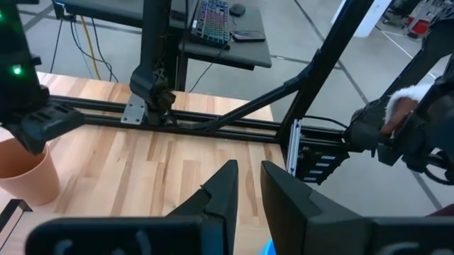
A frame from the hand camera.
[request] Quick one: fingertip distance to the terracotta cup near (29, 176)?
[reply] 16.4 inches
